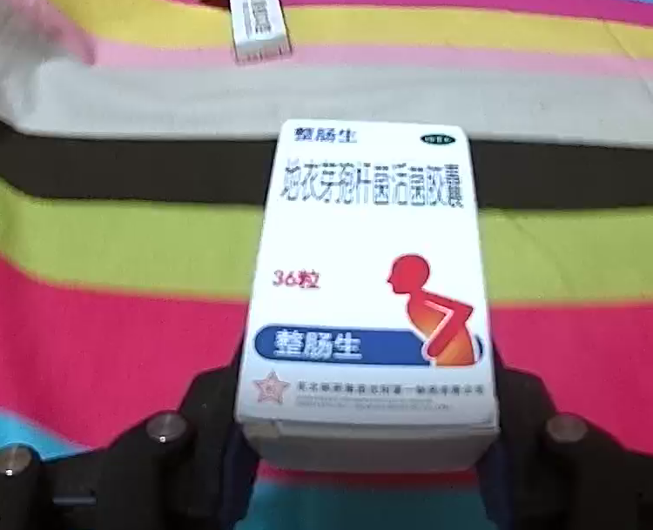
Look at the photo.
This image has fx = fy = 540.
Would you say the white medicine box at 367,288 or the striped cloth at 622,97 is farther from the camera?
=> The striped cloth
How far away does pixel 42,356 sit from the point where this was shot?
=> Roughly 18.1cm
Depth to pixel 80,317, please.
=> Roughly 19.1cm
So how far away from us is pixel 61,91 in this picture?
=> Roughly 24.8cm
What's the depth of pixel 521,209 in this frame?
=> Roughly 20.5cm
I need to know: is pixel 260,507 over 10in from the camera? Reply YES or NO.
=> NO
